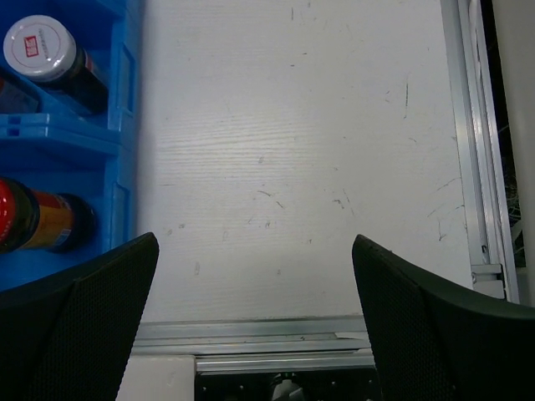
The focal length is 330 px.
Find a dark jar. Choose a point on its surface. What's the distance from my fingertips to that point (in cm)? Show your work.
Where the fingertips would meet: pixel (253, 242), depth ≈ 14.9 cm
Dark jar: pixel (42, 50), depth ≈ 29.8 cm
Ahead = object depth - fingertip depth = 29.8 - 14.9 = 14.9 cm
Right of the fingertips ≈ -20.1 cm
Down from the fingertips ≈ -15.9 cm
Straight-line distance = √(ahead² + right² + down²) = √(14.9² + (-20.1)² + (-15.9)²) = 29.6 cm
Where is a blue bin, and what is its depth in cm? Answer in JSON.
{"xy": [56, 150], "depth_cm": 30.9}
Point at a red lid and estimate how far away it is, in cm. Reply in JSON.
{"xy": [8, 208], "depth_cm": 24.5}
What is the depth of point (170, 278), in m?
0.370
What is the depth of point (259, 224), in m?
0.376
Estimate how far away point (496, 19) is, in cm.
43.6
